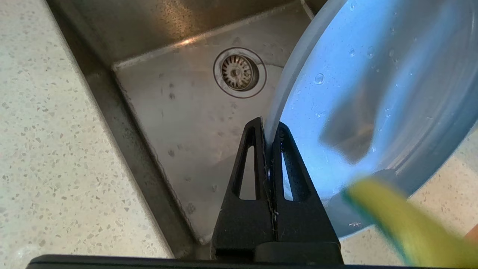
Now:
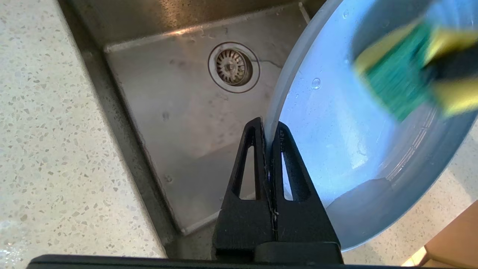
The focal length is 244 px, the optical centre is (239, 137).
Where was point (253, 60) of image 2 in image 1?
[258, 63]
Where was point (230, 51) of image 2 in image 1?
[235, 57]
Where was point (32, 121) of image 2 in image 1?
[43, 149]
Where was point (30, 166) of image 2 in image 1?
[45, 193]
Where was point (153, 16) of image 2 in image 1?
[156, 31]
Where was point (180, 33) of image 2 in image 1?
[183, 44]
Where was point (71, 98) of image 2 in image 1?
[78, 123]
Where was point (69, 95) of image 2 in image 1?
[76, 120]
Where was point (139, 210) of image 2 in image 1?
[150, 228]
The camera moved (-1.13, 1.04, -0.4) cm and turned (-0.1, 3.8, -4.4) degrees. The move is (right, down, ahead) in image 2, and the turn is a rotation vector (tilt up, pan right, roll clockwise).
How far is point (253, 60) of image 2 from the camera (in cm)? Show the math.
Match in image 1: (258, 63)
Lens distortion: small
Corrected for the turn = (258, 63) rotated by (0.1, -3.8, 4.4) degrees = (247, 64)
Shift in x = 247 - 253 = -6 px, too small to triangulate
Depth by eye ≈ 55.9 cm
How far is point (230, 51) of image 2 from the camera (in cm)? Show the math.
Match in image 1: (235, 57)
Lens distortion: small
Corrected for the turn = (235, 57) rotated by (0.1, -3.8, 4.4) degrees = (225, 56)
Shift in x = 225 - 230 = -5 px, too small to triangulate
Depth by eye ≈ 54.5 cm
